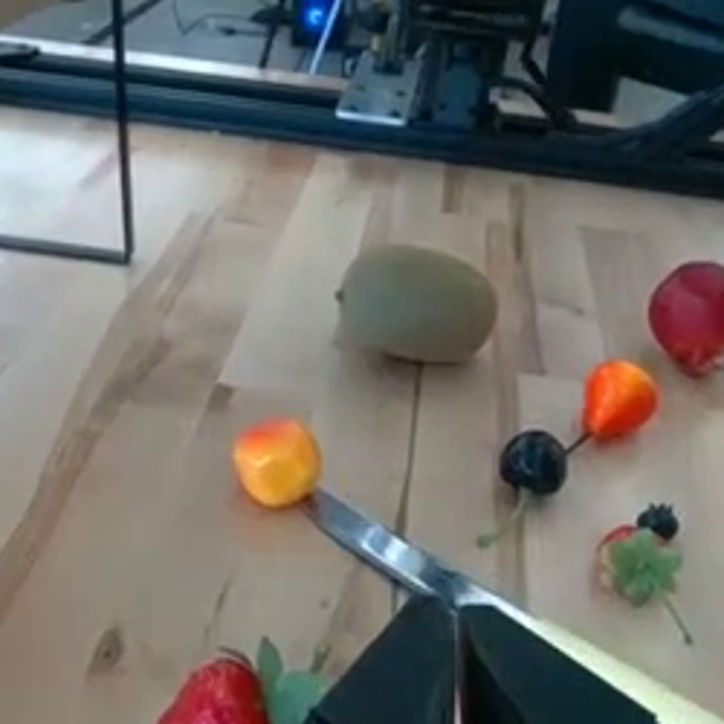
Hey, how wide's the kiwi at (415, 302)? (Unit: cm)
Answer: 4.8 centimetres
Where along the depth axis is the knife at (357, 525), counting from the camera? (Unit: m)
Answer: 0.333 metres
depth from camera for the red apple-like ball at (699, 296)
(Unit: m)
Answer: 0.438 metres
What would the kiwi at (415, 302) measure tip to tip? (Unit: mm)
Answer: 69 millimetres
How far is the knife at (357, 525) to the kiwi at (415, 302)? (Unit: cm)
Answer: 12.4 centimetres
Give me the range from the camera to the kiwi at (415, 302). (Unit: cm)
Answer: 41.0 centimetres
